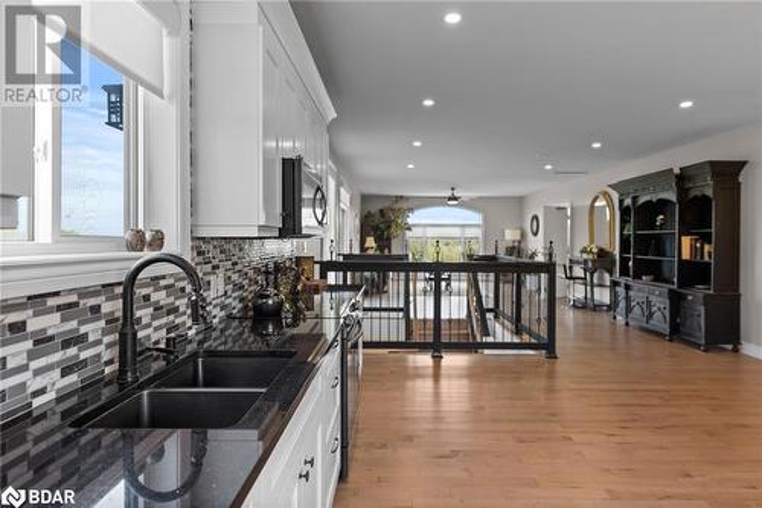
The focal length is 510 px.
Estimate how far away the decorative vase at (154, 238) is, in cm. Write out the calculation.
Opposite edges: (155, 228), (155, 251)
Real size ~ 8.3 cm
Size in the image = 251 - 228 = 23 px
Depth = focal length * real size / size in the image = 510 * 8.3 / 23 = 184.0 cm
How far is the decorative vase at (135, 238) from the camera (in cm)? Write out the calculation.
Opposite edges: (135, 228), (135, 252)
Real size ~ 8.1 cm
Size in the image = 252 - 228 = 24 px
Depth = focal length * real size / size in the image = 510 * 8.1 / 24 = 172.1 cm
